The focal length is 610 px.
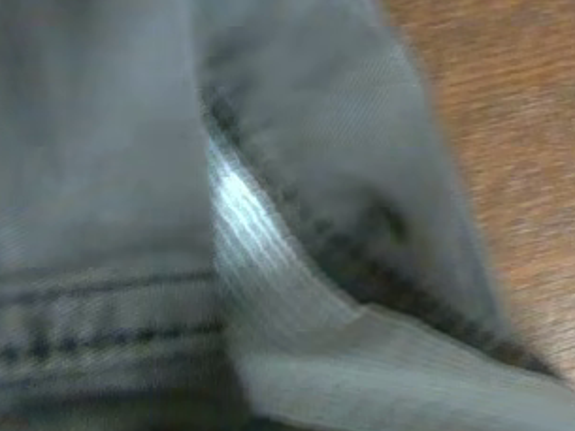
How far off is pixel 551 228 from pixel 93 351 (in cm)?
7.7

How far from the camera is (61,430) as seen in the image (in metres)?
0.100

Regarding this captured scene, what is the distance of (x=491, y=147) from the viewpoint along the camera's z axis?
0.101 meters

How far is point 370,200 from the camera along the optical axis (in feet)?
0.320

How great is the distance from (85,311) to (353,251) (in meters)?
0.043

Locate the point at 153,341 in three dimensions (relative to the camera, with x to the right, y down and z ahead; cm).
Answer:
(-2.1, 2.0, 10.0)

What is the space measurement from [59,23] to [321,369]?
68 mm

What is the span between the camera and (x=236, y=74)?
10.2cm

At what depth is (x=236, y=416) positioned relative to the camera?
97 millimetres

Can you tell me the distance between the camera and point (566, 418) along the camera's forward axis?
0.295ft

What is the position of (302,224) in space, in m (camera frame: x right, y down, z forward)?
(0.003, 0.002, 0.099)

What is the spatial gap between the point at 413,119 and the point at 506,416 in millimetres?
49

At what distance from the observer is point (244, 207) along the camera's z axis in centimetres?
10.0

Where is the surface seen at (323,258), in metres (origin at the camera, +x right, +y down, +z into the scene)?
(0.006, 0.007, 0.098)

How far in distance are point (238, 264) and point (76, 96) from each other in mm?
37

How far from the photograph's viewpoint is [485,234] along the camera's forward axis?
0.328 ft

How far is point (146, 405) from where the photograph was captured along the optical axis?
0.326 feet
